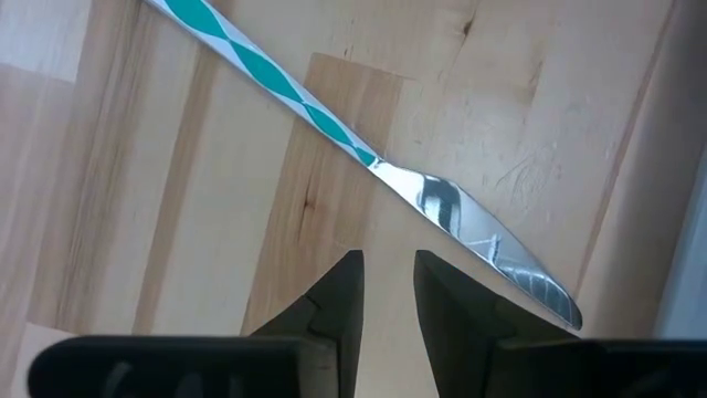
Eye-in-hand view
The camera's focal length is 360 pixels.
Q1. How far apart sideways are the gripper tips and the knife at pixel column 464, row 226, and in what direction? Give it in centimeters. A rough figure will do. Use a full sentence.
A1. The side offset from the fingertips to the knife at pixel column 464, row 226 works out to 3 cm to the right.

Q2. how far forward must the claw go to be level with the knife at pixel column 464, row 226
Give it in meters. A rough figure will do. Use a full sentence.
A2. In the gripper's forward direction, the gap from the tips to the knife at pixel column 464, row 226 measures 0.04 m.

